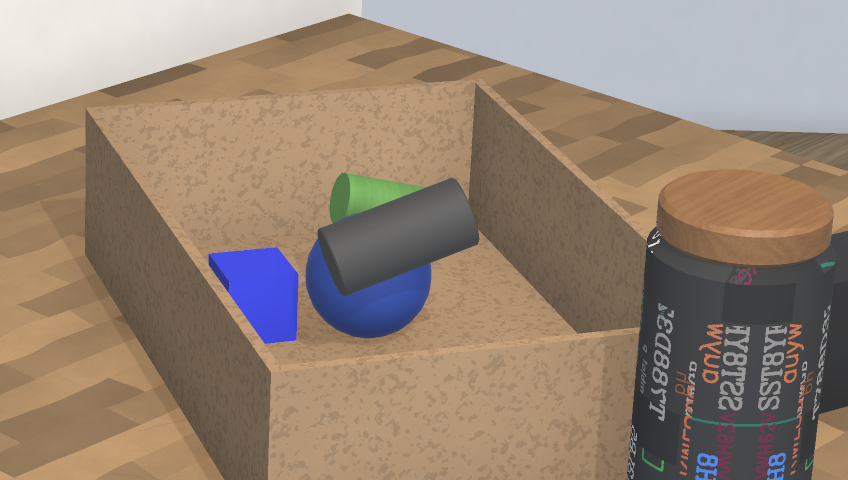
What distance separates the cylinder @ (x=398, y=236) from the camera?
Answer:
About 1.215m.
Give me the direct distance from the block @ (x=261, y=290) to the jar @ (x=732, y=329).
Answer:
About 0.277m.
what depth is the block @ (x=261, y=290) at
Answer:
About 1.253m.
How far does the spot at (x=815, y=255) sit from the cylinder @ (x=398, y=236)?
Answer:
About 0.225m.
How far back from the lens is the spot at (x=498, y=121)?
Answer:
About 1.363m.
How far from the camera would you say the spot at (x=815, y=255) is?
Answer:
About 1.053m.
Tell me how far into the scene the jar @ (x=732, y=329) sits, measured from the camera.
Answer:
About 1.050m.
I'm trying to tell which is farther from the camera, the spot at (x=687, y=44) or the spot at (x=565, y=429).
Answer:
The spot at (x=687, y=44).
